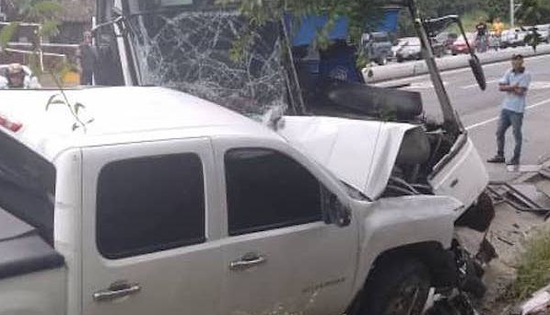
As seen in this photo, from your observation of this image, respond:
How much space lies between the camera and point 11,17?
1.46 m

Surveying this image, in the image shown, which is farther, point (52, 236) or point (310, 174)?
point (310, 174)

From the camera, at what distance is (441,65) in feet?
89.9

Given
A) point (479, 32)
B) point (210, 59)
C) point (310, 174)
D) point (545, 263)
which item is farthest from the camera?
point (479, 32)

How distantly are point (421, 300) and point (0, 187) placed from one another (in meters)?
2.81

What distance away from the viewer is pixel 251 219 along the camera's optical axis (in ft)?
14.6

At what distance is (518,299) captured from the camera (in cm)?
643

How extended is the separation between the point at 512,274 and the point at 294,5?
3.84 meters

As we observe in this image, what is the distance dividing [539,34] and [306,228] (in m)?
1.63

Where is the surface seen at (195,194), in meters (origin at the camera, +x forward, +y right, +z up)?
(4.18, -0.39, -0.18)

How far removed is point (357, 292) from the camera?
511cm

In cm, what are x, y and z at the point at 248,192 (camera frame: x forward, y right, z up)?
(445, -14, -18)

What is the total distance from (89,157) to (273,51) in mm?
4485

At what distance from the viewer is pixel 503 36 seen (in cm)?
3272

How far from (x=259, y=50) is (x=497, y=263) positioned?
116 inches

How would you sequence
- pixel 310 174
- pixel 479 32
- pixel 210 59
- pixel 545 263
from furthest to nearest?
pixel 479 32, pixel 210 59, pixel 545 263, pixel 310 174

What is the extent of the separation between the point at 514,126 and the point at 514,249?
4.31 metres

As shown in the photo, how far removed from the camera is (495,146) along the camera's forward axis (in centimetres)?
1317

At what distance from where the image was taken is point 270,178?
4554 mm

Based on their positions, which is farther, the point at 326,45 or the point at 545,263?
the point at 545,263

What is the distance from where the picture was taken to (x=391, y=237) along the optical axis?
519 centimetres

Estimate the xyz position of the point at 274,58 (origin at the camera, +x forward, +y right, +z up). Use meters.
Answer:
(8.07, -0.01, 0.94)

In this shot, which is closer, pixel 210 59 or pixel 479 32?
pixel 210 59
